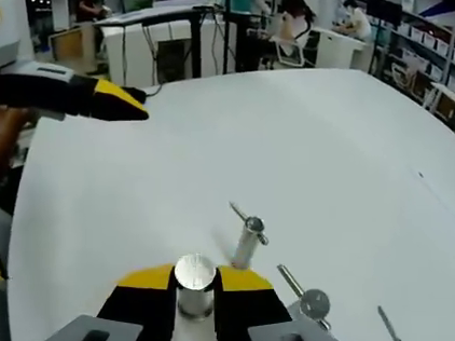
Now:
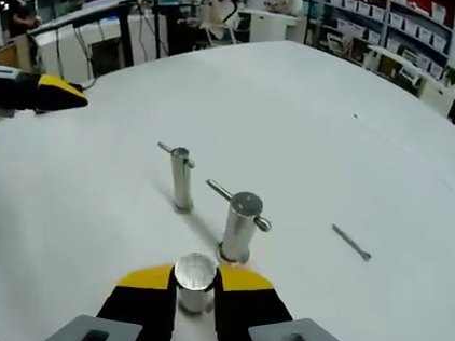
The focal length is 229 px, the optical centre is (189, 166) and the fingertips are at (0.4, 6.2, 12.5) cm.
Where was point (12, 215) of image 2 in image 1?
[50, 216]
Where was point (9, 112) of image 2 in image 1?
[58, 115]
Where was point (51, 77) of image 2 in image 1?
[109, 83]
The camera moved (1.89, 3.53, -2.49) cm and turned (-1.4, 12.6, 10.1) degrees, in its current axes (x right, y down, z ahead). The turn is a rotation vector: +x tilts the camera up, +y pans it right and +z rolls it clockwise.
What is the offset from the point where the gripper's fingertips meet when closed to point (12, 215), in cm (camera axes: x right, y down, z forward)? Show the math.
Same point in image 1: (50, 216)
Lens distortion: too large to triangulate
Depth by eye ≈ 19.2 cm
Right of the camera ≈ -19.5 cm
Down from the camera ≈ 5.3 cm
From the fingertips = (right, down, depth) − fingertips = (-19.5, 5.3, 19.2) − (0.4, 6.2, 12.5) = (-19.9, -0.9, 6.7) cm
Is that point where the fingertips would close? no
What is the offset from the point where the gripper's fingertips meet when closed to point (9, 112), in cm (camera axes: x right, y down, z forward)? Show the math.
Same point in image 1: (58, 115)
Lens distortion: too large to triangulate
Depth by eye ≈ 15.2 cm
Right of the camera ≈ -16.0 cm
Down from the camera ≈ -4.8 cm
From the fingertips = (right, down, depth) − fingertips = (-16.0, -4.8, 15.2) − (0.4, 6.2, 12.5) = (-16.4, -11.0, 2.7) cm
Is that point where the fingertips would close? no
